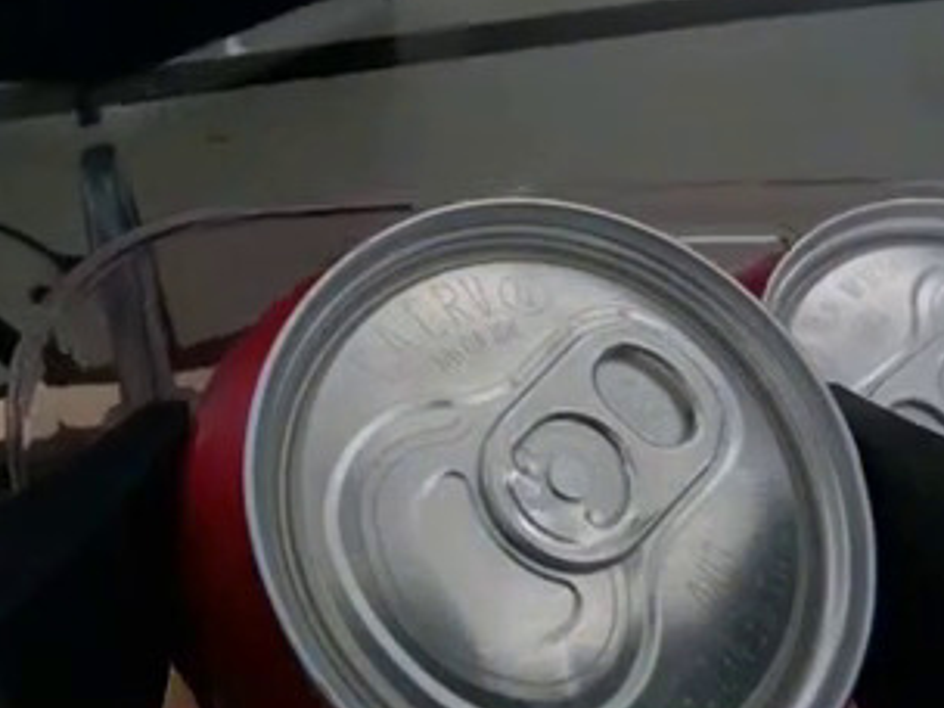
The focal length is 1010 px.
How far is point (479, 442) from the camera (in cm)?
8.7
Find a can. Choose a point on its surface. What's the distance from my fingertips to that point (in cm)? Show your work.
Where the fingertips would meet: at (470, 450), depth ≈ 11.0 cm
Can: at (560, 523), depth ≈ 8.4 cm
Ahead = object depth − fingertip depth = 8.4 − 11.0 = -2.6 cm
Right of the fingertips ≈ 0.5 cm
Down from the fingertips ≈ 0.2 cm
Total distance = √(ahead² + right² + down²) = √((-2.6)² + 0.5² + 0.2²) = 2.7 cm
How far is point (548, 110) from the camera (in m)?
1.397
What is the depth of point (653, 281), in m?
0.095
